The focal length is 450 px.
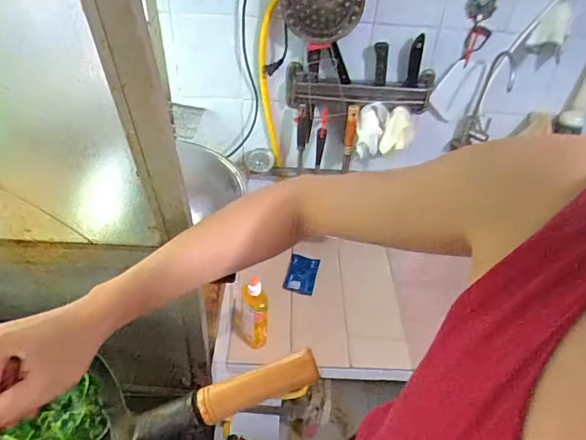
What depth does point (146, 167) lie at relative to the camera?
439 millimetres

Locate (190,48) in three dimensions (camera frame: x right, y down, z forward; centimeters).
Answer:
(-24.4, -40.7, 106.9)

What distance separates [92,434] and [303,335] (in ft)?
2.586

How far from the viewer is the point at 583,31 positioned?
3.115ft

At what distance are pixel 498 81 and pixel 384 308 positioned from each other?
1.978ft

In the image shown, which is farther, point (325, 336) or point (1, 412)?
point (325, 336)

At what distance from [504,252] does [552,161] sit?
0.057 metres

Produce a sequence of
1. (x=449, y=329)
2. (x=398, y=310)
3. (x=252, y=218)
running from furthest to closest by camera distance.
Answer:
1. (x=398, y=310)
2. (x=252, y=218)
3. (x=449, y=329)

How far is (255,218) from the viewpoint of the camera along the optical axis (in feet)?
1.323

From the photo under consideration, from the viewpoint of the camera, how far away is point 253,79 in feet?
3.495

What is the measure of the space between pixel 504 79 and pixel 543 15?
0.145 m

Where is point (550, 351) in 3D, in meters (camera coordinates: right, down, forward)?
(0.122, 0.062, 0.212)

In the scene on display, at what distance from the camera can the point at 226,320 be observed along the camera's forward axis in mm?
1102

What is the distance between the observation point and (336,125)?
1.117 meters

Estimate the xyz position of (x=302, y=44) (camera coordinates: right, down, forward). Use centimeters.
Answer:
(2.1, -38.0, 97.6)

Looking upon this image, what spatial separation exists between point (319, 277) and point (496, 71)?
0.656m

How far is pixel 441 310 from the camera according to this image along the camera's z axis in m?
1.110

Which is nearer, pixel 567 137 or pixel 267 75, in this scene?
pixel 567 137

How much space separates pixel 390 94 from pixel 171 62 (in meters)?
0.532

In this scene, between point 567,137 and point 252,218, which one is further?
point 252,218

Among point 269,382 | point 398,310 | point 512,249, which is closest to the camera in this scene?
point 512,249

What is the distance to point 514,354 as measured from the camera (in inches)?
8.86

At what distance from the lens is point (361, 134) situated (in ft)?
3.526
